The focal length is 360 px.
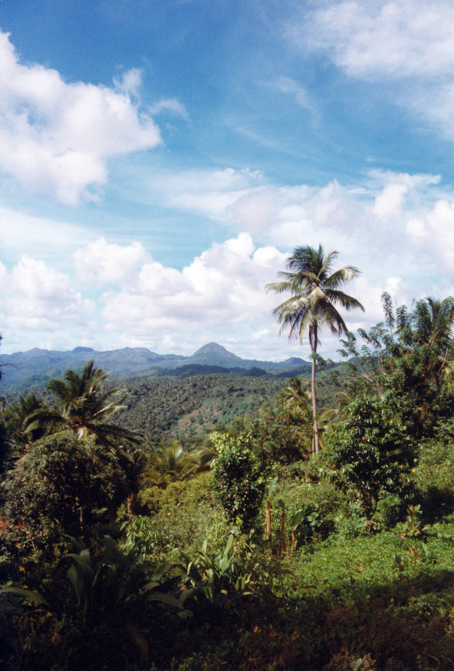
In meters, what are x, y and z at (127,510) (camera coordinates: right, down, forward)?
(-3.91, 6.90, 14.24)

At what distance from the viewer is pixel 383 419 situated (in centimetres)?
779

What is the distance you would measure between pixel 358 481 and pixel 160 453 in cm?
1628

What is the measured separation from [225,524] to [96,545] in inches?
107

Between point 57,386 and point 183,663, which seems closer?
point 183,663

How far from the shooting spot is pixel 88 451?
26.9 ft

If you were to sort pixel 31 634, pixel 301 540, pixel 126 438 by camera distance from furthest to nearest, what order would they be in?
pixel 126 438
pixel 301 540
pixel 31 634

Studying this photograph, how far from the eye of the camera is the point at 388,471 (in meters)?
7.43

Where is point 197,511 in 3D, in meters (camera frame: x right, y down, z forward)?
(-0.88, 5.27, 10.79)

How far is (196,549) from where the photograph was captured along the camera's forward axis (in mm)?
7215

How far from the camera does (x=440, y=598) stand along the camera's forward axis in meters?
4.51

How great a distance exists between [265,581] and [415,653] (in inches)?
93.7

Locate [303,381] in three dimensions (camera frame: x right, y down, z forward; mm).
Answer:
(5609, 3384, 26375)

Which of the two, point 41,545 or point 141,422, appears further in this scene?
point 141,422

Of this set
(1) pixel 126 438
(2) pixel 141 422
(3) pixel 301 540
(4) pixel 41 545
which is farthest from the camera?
(2) pixel 141 422

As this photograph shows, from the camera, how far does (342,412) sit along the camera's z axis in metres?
9.26

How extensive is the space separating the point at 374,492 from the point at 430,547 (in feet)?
4.58

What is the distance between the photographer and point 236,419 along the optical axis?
14625mm

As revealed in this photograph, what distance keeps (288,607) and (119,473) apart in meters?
7.95

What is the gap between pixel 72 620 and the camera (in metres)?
4.02

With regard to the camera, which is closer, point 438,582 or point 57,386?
point 438,582

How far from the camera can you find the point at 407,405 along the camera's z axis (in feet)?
49.2

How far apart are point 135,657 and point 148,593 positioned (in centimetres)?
86
